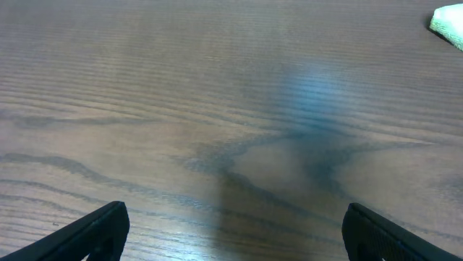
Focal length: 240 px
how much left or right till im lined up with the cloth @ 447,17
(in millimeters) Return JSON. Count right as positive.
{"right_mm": 220}
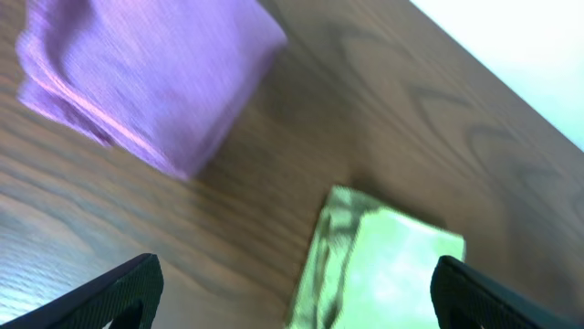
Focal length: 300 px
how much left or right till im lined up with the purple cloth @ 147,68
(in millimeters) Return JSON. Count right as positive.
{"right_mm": -86}
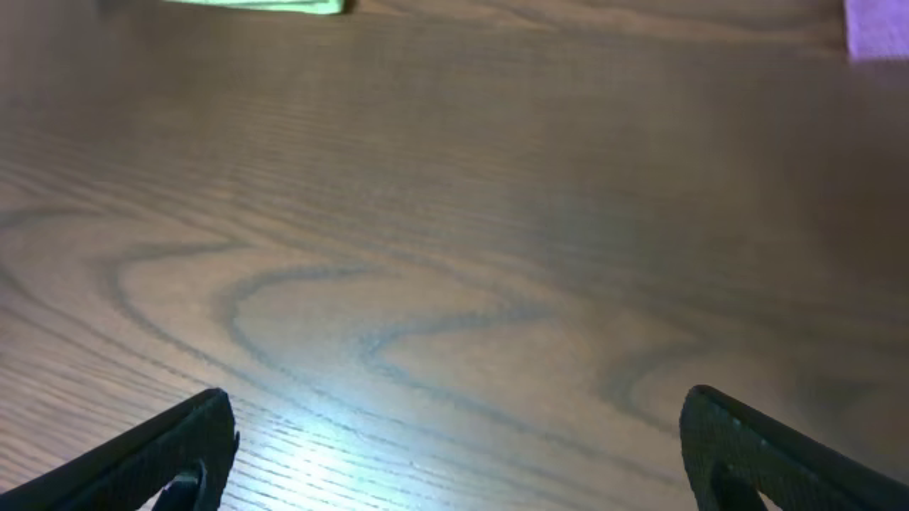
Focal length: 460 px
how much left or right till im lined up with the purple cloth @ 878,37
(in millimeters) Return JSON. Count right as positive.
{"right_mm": 233}
